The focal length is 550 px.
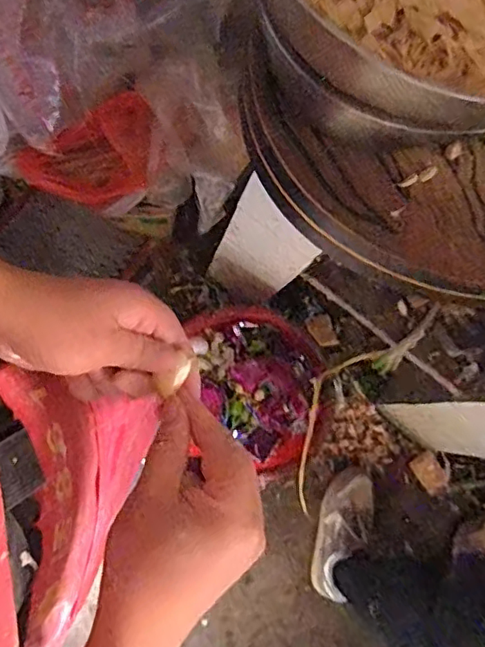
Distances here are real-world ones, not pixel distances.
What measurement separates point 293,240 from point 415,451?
759 millimetres

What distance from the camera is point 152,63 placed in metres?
1.056

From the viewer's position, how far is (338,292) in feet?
3.527

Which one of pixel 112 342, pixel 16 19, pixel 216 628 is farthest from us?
pixel 216 628

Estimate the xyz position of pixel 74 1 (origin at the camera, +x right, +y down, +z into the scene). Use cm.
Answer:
(-32.6, -63.4, 97.1)

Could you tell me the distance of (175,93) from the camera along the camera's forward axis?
106.4 cm

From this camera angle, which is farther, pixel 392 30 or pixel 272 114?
pixel 272 114

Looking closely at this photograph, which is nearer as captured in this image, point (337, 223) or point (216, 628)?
point (337, 223)

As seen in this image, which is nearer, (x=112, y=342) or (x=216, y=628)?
(x=112, y=342)

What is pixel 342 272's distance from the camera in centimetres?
103.5

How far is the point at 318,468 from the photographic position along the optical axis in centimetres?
142.5

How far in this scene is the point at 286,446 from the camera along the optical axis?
1157 millimetres

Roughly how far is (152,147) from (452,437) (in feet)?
2.855

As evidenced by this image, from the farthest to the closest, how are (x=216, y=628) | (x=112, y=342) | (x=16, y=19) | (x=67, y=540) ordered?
(x=216, y=628)
(x=16, y=19)
(x=67, y=540)
(x=112, y=342)

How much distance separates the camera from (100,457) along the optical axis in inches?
16.35

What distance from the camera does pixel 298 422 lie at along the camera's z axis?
3.785 ft

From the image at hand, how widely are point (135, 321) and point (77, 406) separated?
10.5cm

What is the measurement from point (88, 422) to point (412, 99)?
0.330m

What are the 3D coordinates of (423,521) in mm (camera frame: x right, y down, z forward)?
(403, 451, 1497)

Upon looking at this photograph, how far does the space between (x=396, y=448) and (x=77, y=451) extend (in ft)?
4.082

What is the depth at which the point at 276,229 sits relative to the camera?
96.4 centimetres

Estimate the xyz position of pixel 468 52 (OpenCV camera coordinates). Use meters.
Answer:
(0.158, -0.197, 0.411)

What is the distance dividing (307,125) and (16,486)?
44.2 centimetres
